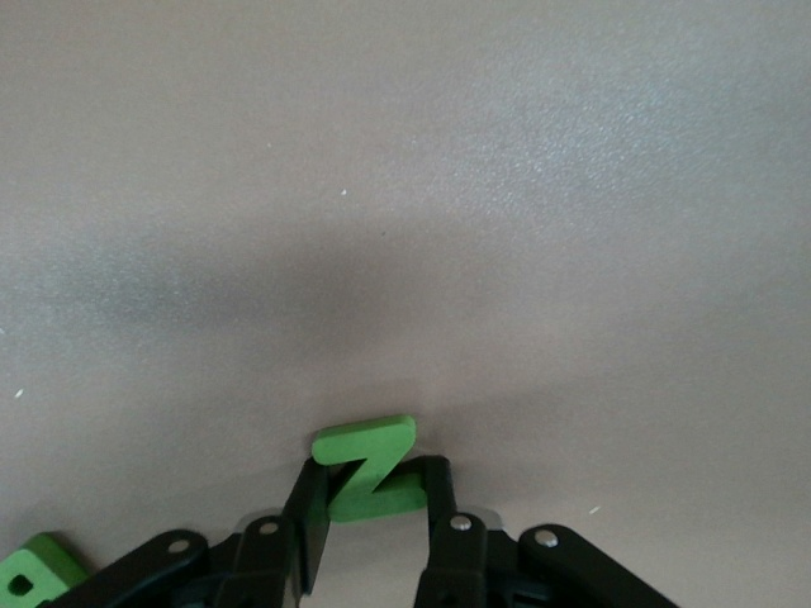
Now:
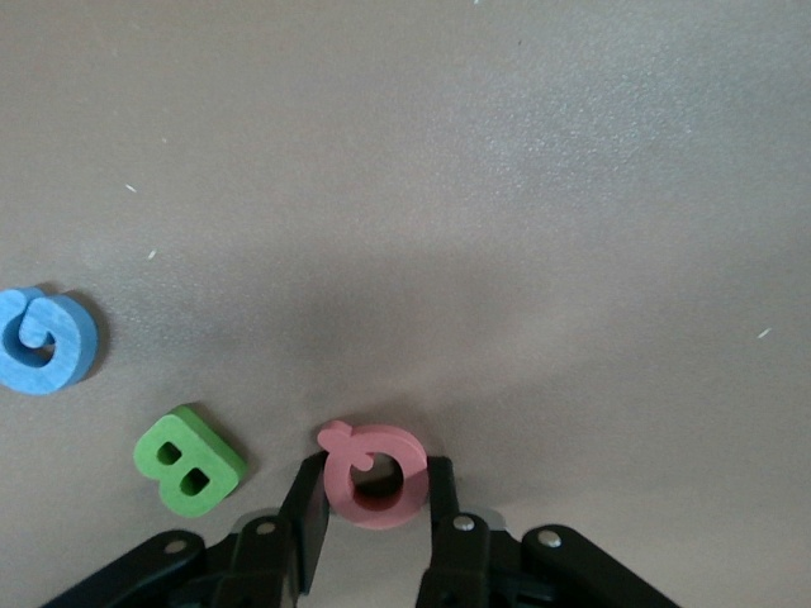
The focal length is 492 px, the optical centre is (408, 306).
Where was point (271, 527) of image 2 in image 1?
on the gripper
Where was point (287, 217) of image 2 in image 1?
[153, 372]
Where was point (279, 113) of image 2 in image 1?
[150, 277]
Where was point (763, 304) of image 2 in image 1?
[593, 488]
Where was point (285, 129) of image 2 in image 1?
[155, 293]
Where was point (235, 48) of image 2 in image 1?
[109, 213]
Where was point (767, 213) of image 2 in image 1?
[601, 409]
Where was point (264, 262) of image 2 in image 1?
[129, 411]
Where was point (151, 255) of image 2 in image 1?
[18, 394]
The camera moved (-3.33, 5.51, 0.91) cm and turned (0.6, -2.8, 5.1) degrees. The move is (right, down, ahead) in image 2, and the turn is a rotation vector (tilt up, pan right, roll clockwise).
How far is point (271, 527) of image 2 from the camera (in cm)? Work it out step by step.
Match in image 1: it moves with the camera, so can't triangulate
Estimated depth ~ 11.6 cm
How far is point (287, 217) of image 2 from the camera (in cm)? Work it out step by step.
Match in image 1: (153, 372)
Lens distortion: small
Without the rotation = (153, 372) rotated by (-0.6, 2.8, -5.1) degrees = (189, 397)
Parallax in y = 397 - 217 = 180 px
Pixels from centre = 397 - 306 = 91 px
Depth = (focal length * move down - pixels from centre * move ahead) / parallax = (492 * 5.51 - 91 * 0.91) / 180 = (2710.92 - 82.81) / 180 = 2628.11 / 180 = 14.6 cm
